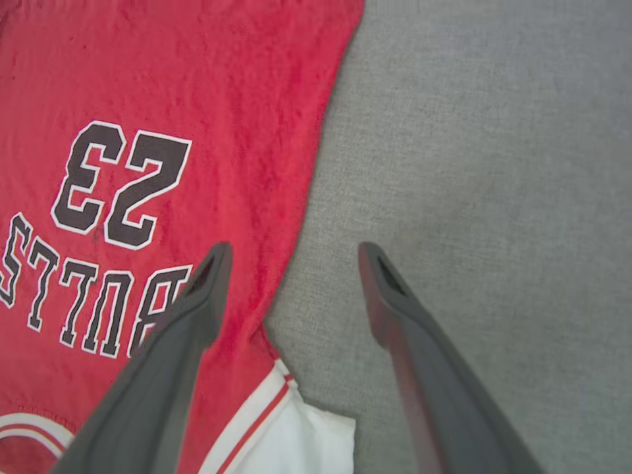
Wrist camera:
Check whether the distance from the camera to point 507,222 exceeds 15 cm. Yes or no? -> Yes.
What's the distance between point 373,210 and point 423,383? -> Roughly 14.2 cm.
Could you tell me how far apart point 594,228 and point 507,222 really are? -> Roughly 4.8 cm.
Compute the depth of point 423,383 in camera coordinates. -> Roughly 6.7 cm.
